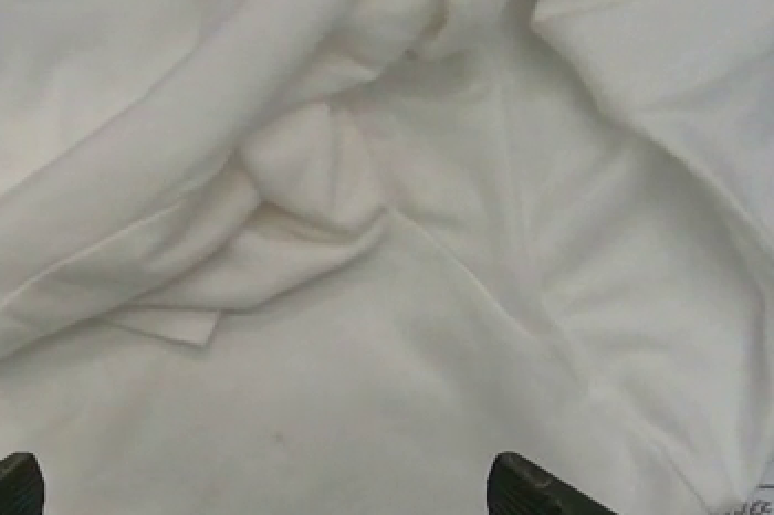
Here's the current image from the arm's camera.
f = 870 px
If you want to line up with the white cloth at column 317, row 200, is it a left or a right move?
right
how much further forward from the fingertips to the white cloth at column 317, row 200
approximately 10cm
